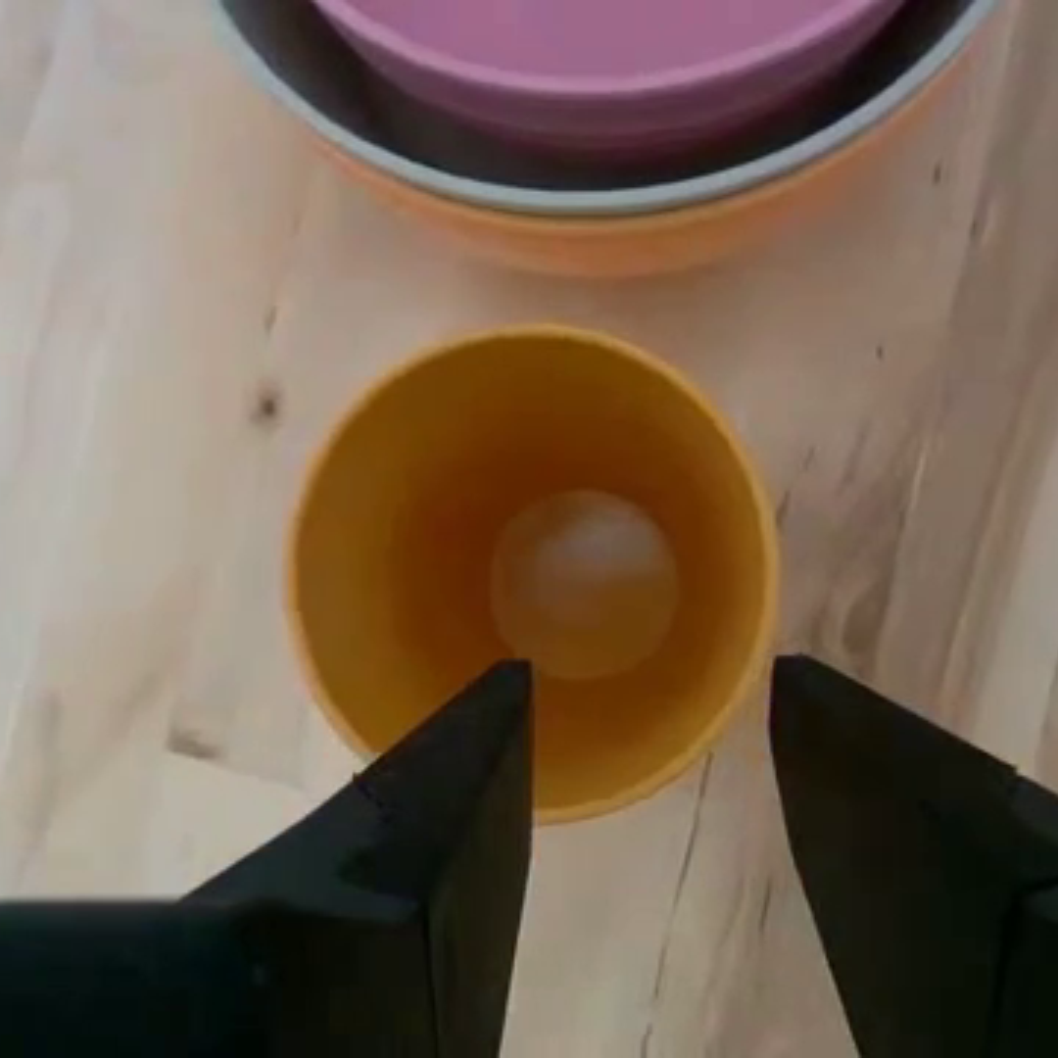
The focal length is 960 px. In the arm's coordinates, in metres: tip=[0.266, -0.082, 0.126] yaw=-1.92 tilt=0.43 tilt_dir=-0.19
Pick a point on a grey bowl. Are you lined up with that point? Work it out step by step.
Grey bowl: pixel (301, 74)
Where the gripper would land: (652, 654)
Offset right in the image: about -0.067 m
Offset up in the image: about 0.113 m
Image right, in the arm's axes = (cos(yaw), sin(yaw)) = (cos(-1.92), sin(-1.92)) = (-0.342, -0.940)
Image up, in the arm's axes = (-sin(yaw), cos(yaw)) = (0.940, -0.342)
Move = offset right * image right + offset up * image up = -0.067 * (-0.342, -0.940) + 0.113 * (0.940, -0.342) = (0.129, 0.024) m
New position = tip + move = (0.266, -0.082) + (0.129, 0.024) = (0.395, -0.058) m
Distance to move = sqrt(0.129^2 + 0.024^2) = 0.131 m
Lined up (within 0.02 m)? 0.131 >= 0.02, so no
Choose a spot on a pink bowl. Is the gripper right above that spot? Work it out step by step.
Pink bowl: pixel (633, 77)
Where the gripper would land: (652, 654)
Offset right in the image: about -0.003 m
Offset up in the image: about 0.099 m
Image right, in the arm's axes = (cos(yaw), sin(yaw)) = (cos(-1.92), sin(-1.92)) = (-0.342, -0.940)
Image up, in the arm's axes = (-sin(yaw), cos(yaw)) = (0.940, -0.342)
Move = offset right * image right + offset up * image up = -0.003 * (-0.342, -0.940) + 0.099 * (0.940, -0.342) = (0.094, -0.031) m
New position = tip + move = (0.266, -0.082) + (0.094, -0.031) = (0.360, -0.113) m
Distance to move = sqrt(0.094^2 + (-0.031)^2) = 0.099 m
Lined up (within 0.02 m)? 0.099 >= 0.02, so no
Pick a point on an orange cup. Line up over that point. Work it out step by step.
Orange cup: pixel (536, 515)
Where the gripper would land: (652, 654)
Offset right in the image: about -0.030 m
Offset up in the image: about 0.037 m
Image right, in the arm's axes = (cos(yaw), sin(yaw)) = (cos(-1.92), sin(-1.92)) = (-0.342, -0.940)
Image up, in the arm's axes = (-sin(yaw), cos(yaw)) = (0.940, -0.342)
Move = offset right * image right + offset up * image up = -0.030 * (-0.342, -0.940) + 0.037 * (0.940, -0.342) = (0.045, 0.016) m
New position = tip + move = (0.266, -0.082) + (0.045, 0.016) = (0.311, -0.066) m
Distance to move = sqrt(0.045^2 + 0.016^2) = 0.048 m
Lined up already (within 0.02 m)? 0.048 >= 0.02, so no
